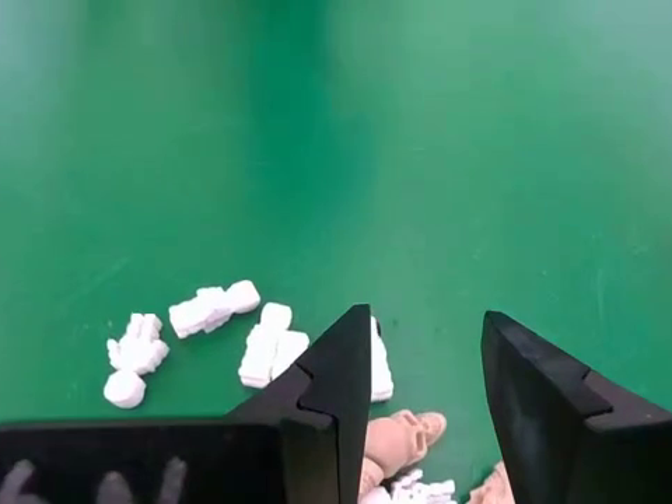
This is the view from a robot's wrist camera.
**Question:** How long would a straight line from point column 86, row 97 to point column 129, row 438 be (millimeters)?
**Answer:** 278 mm

**Question:** Depth estimate for point column 419, row 86, please. Use millimeters.
**Answer:** 278 mm

**Question:** Please tell me the depth of point column 129, row 438 as seen from the camera. Use millimeters.
**Answer:** 37 mm

**Question:** Please determine whether point column 86, row 97 is closer to the camera than point column 24, row 223.
**Answer:** no

**Question:** Does point column 4, row 196 sit beyond the 310 mm mark from the camera?
**Answer:** no

**Question:** What is the depth value of point column 483, row 69 (millimeters)?
**Answer:** 289 mm

